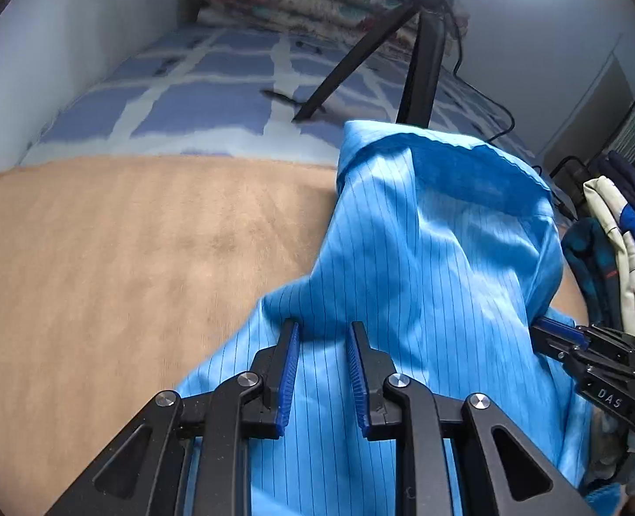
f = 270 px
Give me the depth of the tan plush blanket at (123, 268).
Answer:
Measured from the camera, the tan plush blanket at (123, 268) is 10.0 centimetres away.
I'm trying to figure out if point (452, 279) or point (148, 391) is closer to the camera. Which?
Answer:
Measured from the camera, the closer of point (452, 279) and point (148, 391) is point (148, 391).
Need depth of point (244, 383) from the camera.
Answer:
The camera is separated from point (244, 383) by 7.2 centimetres.
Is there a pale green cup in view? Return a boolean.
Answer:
False
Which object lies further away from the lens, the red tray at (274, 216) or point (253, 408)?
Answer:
I don't see a red tray.
